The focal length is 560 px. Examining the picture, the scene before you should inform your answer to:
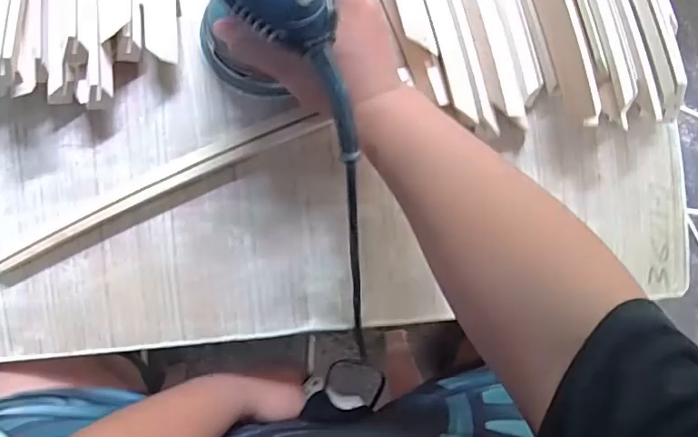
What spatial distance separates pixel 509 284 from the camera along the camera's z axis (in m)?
0.306

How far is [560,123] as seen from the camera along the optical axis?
1.642 feet

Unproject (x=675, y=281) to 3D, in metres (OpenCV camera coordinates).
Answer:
(0.345, 0.045, 0.513)

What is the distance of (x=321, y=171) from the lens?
47.0 centimetres

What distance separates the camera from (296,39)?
0.339m

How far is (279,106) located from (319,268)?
0.142 meters

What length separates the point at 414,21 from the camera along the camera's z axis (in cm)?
45.9

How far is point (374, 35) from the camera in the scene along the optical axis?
15.03 inches

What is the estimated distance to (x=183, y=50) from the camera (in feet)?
1.508

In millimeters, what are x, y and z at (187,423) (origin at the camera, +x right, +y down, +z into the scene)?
(-128, 163, 414)

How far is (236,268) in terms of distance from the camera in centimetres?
46.1

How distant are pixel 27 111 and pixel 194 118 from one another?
156 mm

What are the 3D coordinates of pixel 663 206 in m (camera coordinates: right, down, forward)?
(0.323, -0.029, 0.509)

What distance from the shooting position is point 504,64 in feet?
1.508
